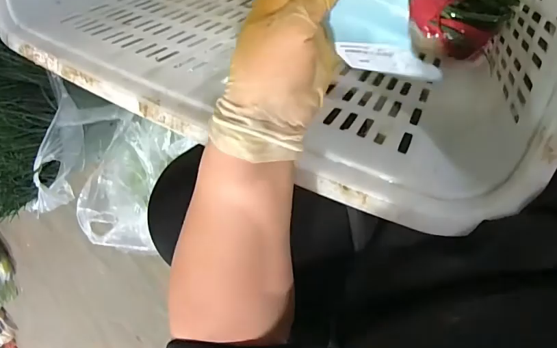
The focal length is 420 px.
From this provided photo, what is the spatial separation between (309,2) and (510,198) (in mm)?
208

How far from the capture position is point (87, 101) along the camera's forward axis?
57.3cm

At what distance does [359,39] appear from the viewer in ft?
0.818

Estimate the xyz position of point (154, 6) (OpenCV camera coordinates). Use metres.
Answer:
(-0.200, -0.249, 0.593)

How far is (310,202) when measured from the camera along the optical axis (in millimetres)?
364

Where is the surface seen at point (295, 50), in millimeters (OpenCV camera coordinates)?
(8, -67, 225)

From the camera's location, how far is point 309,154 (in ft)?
1.192

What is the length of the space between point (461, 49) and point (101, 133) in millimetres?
603

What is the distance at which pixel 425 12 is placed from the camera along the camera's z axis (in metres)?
0.527

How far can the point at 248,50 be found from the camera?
0.761 ft

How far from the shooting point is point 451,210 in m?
0.315

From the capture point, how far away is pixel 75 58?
1.425ft

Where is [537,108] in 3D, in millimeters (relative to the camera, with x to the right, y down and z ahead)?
(195, -47, 273)

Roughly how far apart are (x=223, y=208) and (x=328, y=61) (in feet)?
0.396

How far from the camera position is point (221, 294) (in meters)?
0.288
